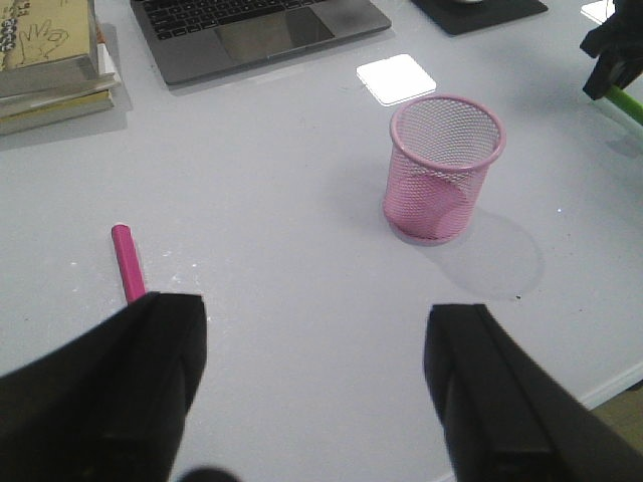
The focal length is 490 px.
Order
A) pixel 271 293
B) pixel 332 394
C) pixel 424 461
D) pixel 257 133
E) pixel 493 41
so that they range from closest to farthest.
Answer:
pixel 424 461 < pixel 332 394 < pixel 271 293 < pixel 257 133 < pixel 493 41

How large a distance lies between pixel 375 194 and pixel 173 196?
196mm

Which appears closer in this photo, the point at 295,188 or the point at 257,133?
the point at 295,188

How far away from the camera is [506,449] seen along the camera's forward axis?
70mm

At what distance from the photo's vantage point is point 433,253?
434 millimetres

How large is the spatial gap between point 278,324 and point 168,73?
1.156 feet

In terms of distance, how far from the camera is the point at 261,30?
0.643 metres

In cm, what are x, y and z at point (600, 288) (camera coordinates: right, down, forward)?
(23.0, 5.8, 41.1)

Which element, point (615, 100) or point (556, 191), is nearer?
point (556, 191)

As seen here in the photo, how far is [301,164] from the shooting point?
50.4 centimetres

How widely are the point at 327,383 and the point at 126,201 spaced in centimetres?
26.1

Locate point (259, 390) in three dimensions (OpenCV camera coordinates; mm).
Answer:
(-46, 125, 361)

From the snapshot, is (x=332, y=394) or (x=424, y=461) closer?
(x=424, y=461)

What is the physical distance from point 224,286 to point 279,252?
5.6 cm

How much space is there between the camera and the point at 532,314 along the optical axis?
0.397 meters

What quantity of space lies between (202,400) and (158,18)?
518mm

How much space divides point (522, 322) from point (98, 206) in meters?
0.391

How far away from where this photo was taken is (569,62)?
61.0 cm

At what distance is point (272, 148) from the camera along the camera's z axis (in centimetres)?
51.9

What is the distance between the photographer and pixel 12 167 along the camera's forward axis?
50.4cm

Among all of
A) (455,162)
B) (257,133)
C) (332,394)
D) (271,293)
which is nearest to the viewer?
(332,394)

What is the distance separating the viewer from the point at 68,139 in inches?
20.86

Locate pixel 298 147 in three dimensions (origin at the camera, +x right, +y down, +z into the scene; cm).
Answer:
(-2.5, -7.6, 52.0)
